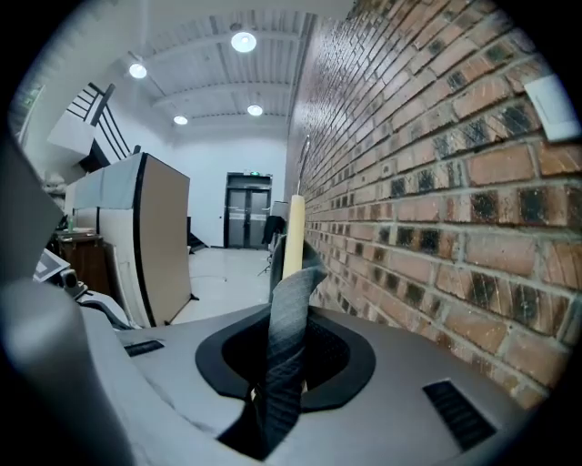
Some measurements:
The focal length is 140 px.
Query: From the camera's viewpoint, is the surface at <270, 308> closer in than the surface at <297, 219>? True or false?
Result: true
Query: Compute the depth of the surface at <194, 146> in camera coordinates.
Result: 523.3 cm or so.
Query: Work out how far the surface at <285, 144> is from the camera's viewpoint.
Result: That's 556.5 cm.
Query: Tell me the distance between the camera and the surface at <330, 332>.
Result: 6.6 cm or so.
Query: Compute the depth of the surface at <355, 211> in camera coordinates.
Result: That's 52.8 cm.
